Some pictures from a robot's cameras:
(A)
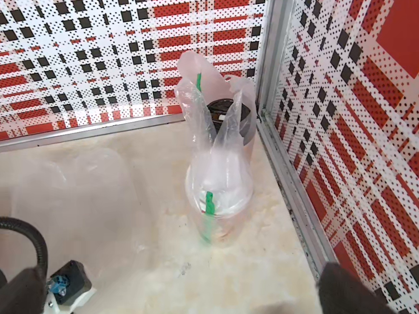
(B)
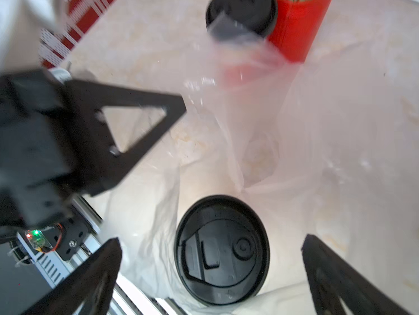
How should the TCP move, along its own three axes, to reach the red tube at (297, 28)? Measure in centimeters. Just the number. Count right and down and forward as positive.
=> [13.2, -10.7, 26.5]
